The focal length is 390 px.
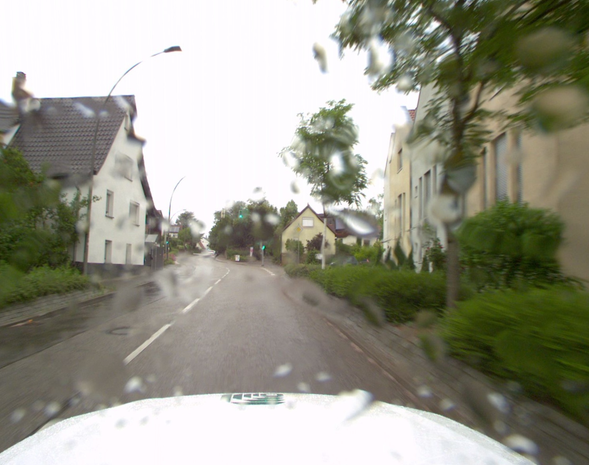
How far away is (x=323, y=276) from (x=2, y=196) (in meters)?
11.4

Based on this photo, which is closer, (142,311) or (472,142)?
(472,142)

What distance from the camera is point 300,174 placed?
14542 millimetres

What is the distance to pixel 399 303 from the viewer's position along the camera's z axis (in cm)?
669

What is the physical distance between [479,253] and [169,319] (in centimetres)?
774

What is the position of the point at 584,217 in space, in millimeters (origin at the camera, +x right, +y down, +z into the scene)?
(6742, -311, 10127)

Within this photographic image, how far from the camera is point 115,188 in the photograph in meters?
18.0

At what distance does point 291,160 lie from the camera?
15345mm

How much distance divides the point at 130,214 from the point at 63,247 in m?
6.52

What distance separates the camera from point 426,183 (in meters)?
19.0

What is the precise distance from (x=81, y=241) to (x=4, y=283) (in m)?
7.58

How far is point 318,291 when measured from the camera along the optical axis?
453 inches

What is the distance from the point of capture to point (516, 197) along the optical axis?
12.3 meters

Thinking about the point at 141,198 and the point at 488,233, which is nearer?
the point at 488,233

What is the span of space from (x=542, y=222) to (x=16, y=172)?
17.2 meters

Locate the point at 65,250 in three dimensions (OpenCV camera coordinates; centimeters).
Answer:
(-958, 75, 1496)

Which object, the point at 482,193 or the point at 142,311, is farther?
the point at 482,193

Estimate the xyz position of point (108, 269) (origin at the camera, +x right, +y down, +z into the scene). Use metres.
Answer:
(-8.93, 1.77, 17.41)

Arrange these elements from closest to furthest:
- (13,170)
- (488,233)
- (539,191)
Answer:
(488,233)
(539,191)
(13,170)

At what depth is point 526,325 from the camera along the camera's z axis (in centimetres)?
316

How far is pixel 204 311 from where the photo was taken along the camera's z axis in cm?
956

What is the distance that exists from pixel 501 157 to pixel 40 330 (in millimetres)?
14536

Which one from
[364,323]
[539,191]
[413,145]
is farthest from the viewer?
[539,191]
